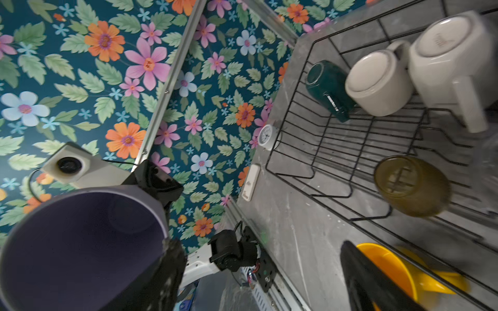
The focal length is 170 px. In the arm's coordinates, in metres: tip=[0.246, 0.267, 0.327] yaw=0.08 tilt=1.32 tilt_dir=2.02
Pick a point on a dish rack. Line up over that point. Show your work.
Dish rack: pixel (323, 150)
Where the gripper would land: (420, 271)
Offset right in the picture ~ -0.111 m
Offset up in the picture ~ 0.267 m
Picture right, in the arm's axes = (cos(yaw), sin(yaw)) = (cos(0.08), sin(0.08)) = (0.997, 0.080)
Picture up, in the arm's axes = (-sin(yaw), cos(yaw)) = (-0.080, 0.997)
Move = offset right * picture right + offset up * picture up = -0.111 * (0.997, 0.080) + 0.267 * (-0.080, 0.997) = (-0.132, 0.257) m
Goal = tip + move = (0.246, 0.267) + (-0.132, 0.257) = (0.114, 0.524) m
Distance to move = sqrt((-0.132)**2 + 0.257**2) = 0.289 m
Lined up to begin with (within 0.02 m)? 0.289 >= 0.02, so no
